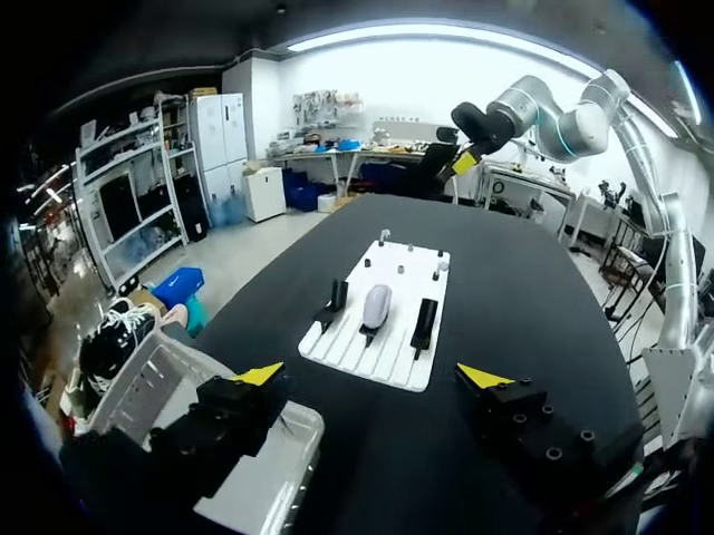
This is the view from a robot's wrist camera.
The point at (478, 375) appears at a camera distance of 0.3ft.
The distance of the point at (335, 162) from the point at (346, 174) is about 1.1ft.
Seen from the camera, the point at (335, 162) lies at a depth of 8.8ft.
